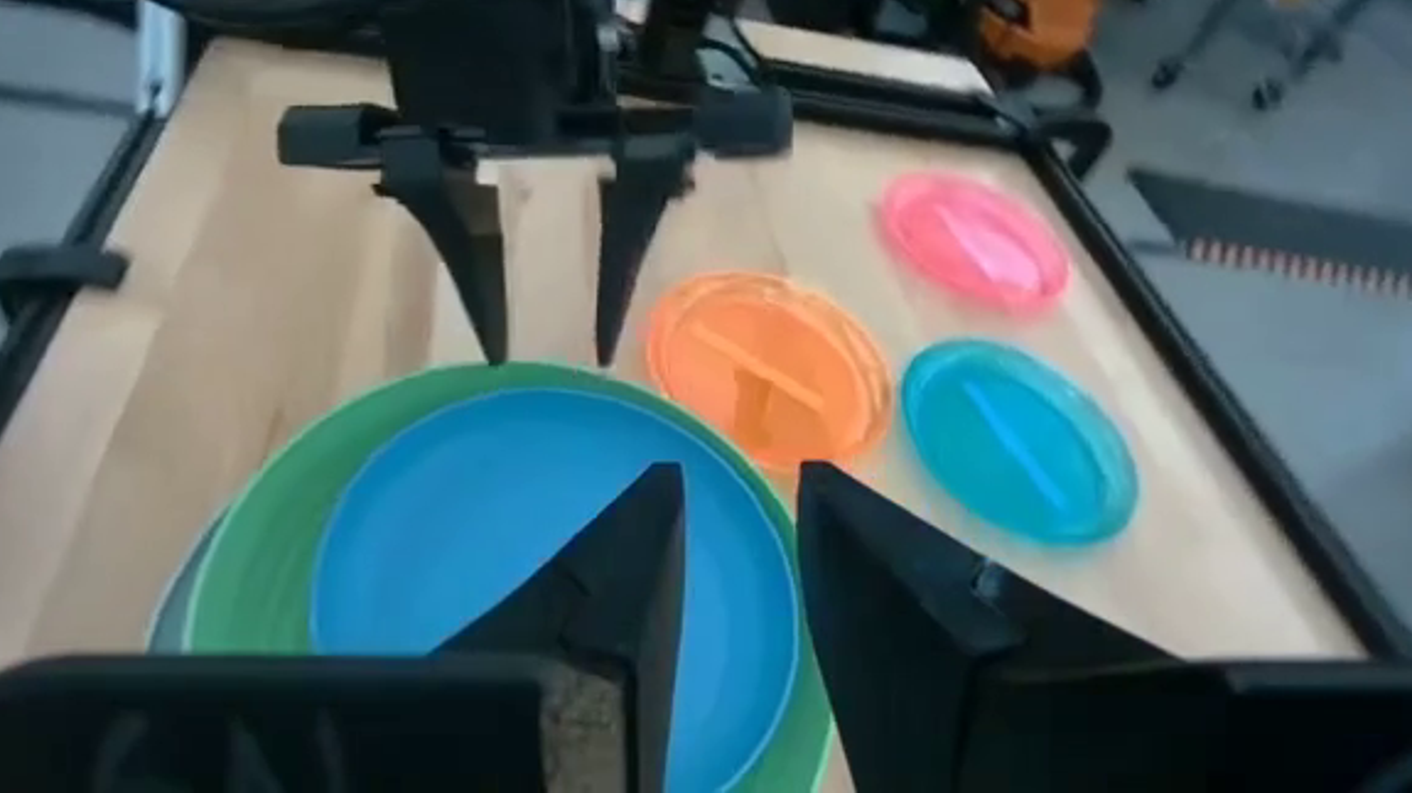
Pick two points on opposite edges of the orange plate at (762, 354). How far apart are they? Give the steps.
Physical size ≈ 15.6 cm
Edges: (673, 292), (872, 440)
Apparent size = sqrt((872 - 673)^2 + (440 - 292)^2) = 248 px
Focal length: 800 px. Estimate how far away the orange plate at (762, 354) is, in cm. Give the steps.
Distance from the camera = focal length * physical size / apparent size = 800 * 15.6 / 248 = 50.3 cm
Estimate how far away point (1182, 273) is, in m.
2.399
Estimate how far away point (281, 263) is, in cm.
46.7
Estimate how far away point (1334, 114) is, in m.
3.611
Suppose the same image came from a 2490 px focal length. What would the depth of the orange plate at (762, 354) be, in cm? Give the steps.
Distance from the camera = focal length * physical size / apparent size = 2490 * 15.6 / 248 = 156.6 cm
